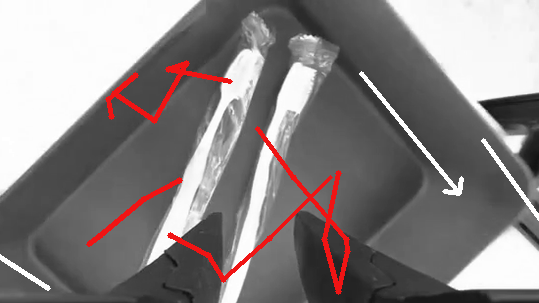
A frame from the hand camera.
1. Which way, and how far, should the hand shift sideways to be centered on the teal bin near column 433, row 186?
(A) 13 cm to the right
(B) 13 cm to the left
A
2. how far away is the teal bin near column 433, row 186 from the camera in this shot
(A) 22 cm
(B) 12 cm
A
